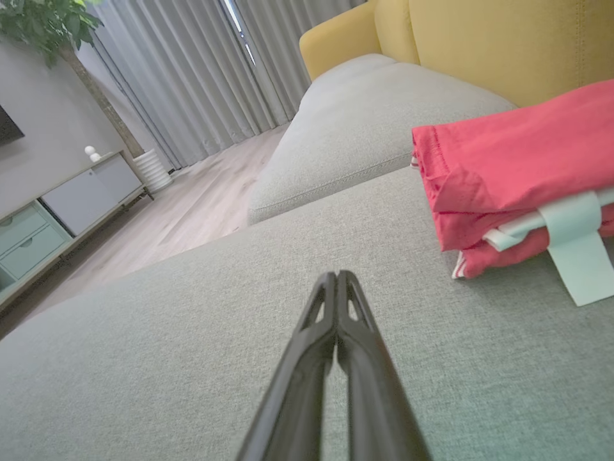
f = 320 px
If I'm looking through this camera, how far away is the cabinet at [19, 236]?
189.3 cm.
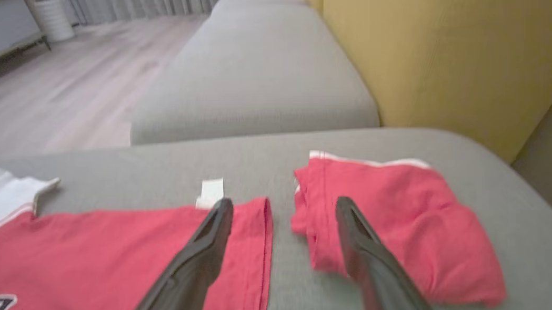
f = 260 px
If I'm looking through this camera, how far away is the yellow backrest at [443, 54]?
44.1 cm.
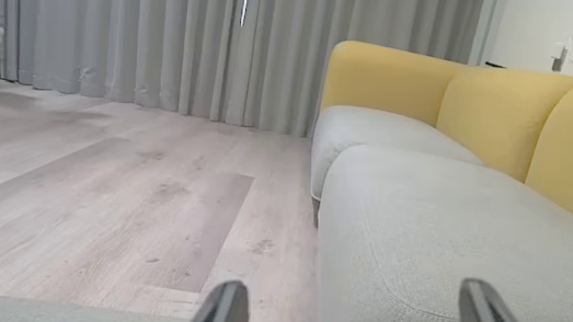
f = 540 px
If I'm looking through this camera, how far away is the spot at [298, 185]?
239.6 cm.
